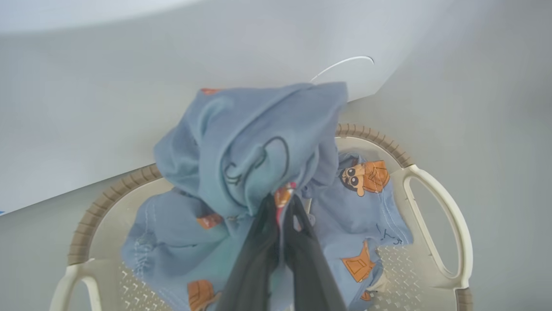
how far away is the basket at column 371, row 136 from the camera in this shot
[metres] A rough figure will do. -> 0.23 m
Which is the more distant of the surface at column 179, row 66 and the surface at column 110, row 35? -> the surface at column 179, row 66
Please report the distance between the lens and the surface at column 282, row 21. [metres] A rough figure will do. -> 0.17 m
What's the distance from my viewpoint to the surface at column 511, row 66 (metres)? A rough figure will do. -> 0.42 m
